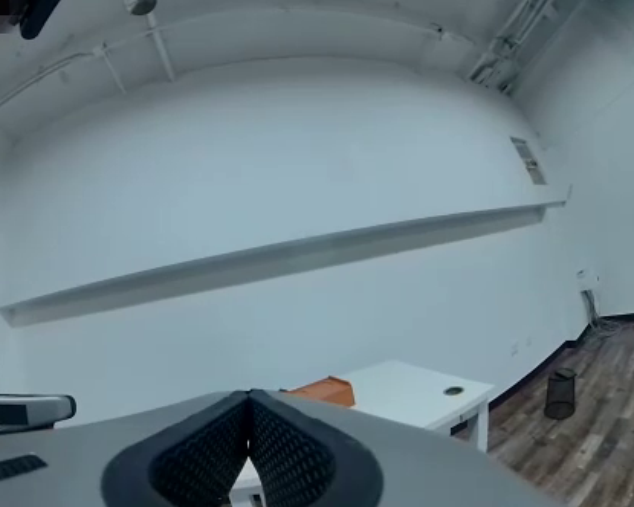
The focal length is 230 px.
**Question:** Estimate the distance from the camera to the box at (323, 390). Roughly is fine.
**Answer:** Its depth is about 74 centimetres.

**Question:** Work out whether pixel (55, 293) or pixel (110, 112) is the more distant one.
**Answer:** It would be pixel (110, 112).

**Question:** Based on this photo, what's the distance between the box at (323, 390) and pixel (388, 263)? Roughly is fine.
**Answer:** Around 98 centimetres, point to point.

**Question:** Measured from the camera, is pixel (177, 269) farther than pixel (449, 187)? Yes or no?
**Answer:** no

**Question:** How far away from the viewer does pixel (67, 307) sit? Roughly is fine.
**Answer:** 92 centimetres, roughly.

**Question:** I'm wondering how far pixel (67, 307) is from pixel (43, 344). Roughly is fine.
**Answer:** Estimated: 38 centimetres.

